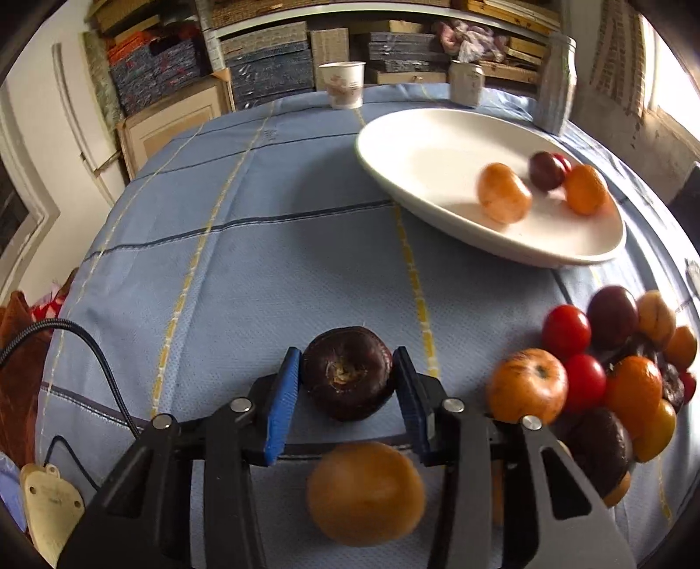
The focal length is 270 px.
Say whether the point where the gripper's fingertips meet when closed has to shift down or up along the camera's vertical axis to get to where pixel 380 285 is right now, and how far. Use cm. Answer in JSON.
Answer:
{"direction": "up", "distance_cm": 3.7}

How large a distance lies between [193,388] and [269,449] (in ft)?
0.29

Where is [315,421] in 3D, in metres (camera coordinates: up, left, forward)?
(-0.062, 0.014, 0.114)

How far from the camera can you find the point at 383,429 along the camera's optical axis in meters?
0.11

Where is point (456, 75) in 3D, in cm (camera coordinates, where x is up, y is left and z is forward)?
(37.7, -19.6, 33.4)

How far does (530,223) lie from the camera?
0.17 m

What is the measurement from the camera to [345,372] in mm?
110

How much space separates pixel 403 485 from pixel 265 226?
0.19m

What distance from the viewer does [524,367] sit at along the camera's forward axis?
0.300 feet

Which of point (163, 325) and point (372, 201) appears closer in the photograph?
point (163, 325)

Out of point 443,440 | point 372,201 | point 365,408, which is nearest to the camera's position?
point 443,440

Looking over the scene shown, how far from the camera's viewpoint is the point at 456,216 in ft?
0.42

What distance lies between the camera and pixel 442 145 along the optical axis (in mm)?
248

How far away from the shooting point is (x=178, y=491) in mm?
47

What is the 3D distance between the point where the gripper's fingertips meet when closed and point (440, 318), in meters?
0.06

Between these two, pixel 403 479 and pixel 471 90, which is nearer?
pixel 403 479

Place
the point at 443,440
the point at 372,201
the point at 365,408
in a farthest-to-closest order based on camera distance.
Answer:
1. the point at 372,201
2. the point at 365,408
3. the point at 443,440

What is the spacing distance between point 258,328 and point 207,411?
0.06m

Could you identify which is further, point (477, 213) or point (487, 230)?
point (477, 213)

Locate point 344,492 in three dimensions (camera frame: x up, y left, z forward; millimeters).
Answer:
(-68, 1, 71)

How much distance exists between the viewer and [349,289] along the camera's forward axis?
0.514 ft

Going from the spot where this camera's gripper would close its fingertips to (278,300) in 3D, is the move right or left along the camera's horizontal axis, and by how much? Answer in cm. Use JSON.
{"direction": "left", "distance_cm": 4.0}

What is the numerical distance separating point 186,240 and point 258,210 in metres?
0.07

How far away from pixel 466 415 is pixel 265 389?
68mm

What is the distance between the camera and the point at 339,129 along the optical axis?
1.032 feet

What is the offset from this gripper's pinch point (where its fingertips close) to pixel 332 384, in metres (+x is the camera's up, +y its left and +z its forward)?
(-0.005, 0.005, -0.024)

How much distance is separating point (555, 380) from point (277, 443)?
11.1 centimetres
